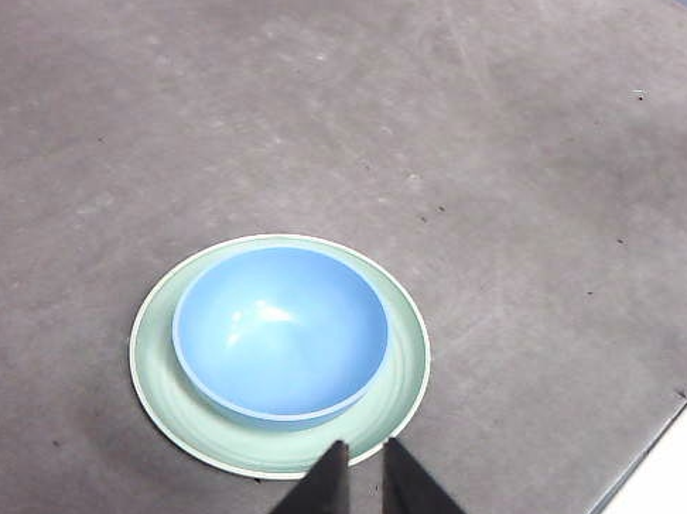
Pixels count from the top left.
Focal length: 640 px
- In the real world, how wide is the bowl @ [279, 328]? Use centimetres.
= 14.3
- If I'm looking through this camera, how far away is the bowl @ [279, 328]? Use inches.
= 18.6
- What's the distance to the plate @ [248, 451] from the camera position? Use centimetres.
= 40.5
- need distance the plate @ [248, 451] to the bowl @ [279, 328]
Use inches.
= 4.0
